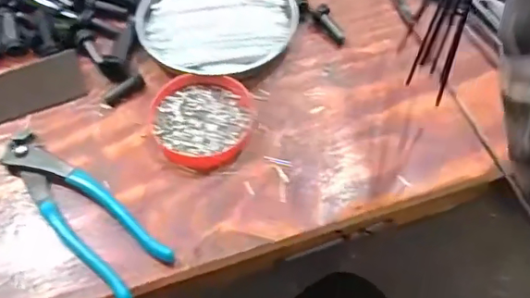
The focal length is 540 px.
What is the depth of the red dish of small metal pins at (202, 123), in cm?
42.6
